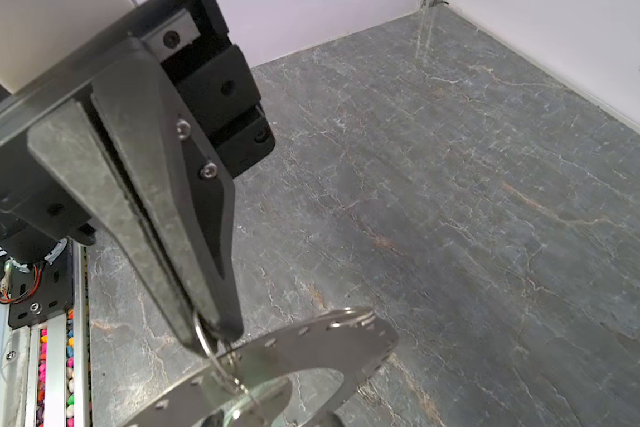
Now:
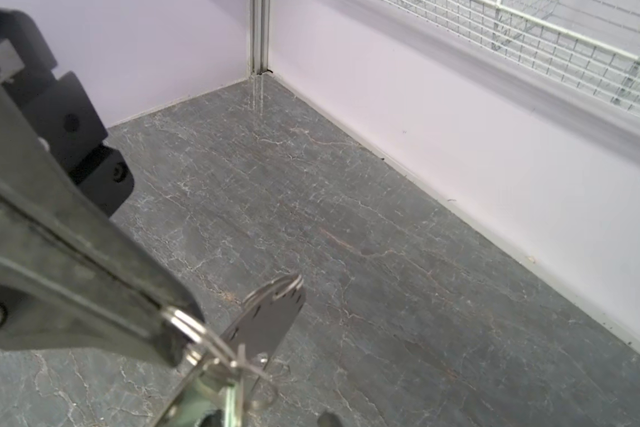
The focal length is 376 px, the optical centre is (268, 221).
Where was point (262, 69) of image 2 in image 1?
[436, 0]
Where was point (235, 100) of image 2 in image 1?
[402, 35]
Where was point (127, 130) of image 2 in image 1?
[284, 65]
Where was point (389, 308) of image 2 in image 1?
[597, 289]
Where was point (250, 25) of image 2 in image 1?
out of view
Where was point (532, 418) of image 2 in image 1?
out of view
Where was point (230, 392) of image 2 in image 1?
moved
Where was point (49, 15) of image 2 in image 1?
out of view
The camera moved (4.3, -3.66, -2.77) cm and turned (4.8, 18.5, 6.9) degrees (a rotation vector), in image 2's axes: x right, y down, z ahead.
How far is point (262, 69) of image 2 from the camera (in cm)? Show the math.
In image 1: (436, 0)
Lens distortion: small, but non-square pixels can throw off triangulation
Depth ~ 89.2 cm
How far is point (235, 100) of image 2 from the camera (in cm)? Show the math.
In image 1: (402, 35)
Lens distortion: small, but non-square pixels can throw off triangulation
Depth ~ 77.0 cm
